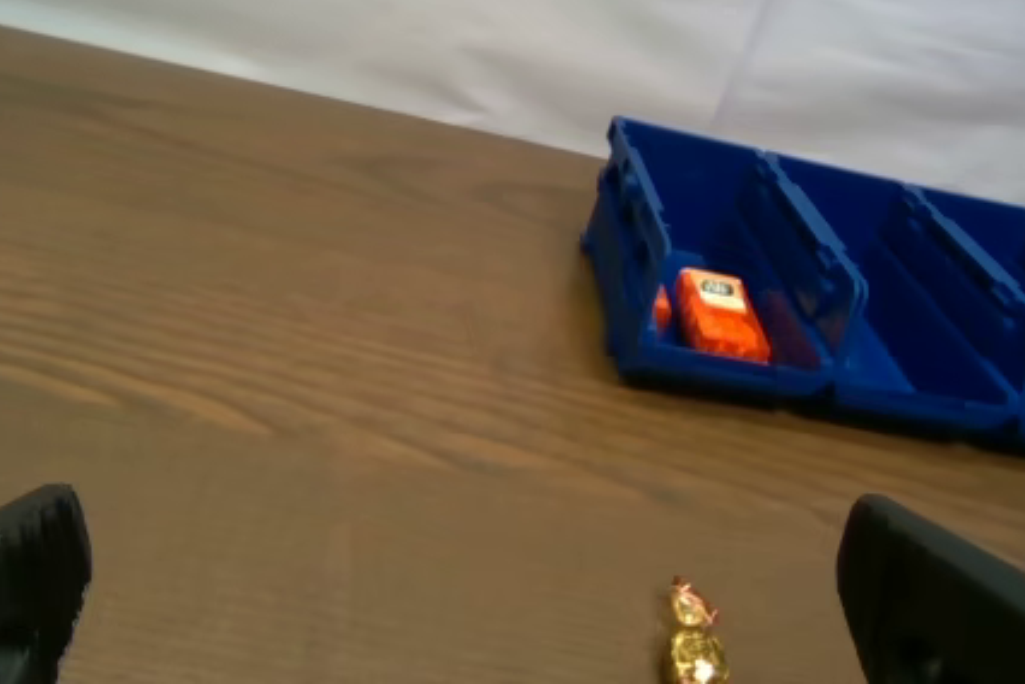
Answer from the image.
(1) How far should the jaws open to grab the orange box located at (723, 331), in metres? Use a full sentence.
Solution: A gripper closing on the orange box located at (723, 331) needs an opening of about 0.042 m.
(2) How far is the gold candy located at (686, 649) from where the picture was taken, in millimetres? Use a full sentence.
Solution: In camera coordinates, the gold candy located at (686, 649) has a depth of 266 mm.
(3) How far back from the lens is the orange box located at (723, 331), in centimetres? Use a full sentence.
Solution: The estimated depth of the orange box located at (723, 331) from the camera is 39.5 cm.
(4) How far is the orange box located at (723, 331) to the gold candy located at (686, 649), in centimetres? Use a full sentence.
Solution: Between the orange box located at (723, 331) and the gold candy located at (686, 649), the distance is 17.1 cm.
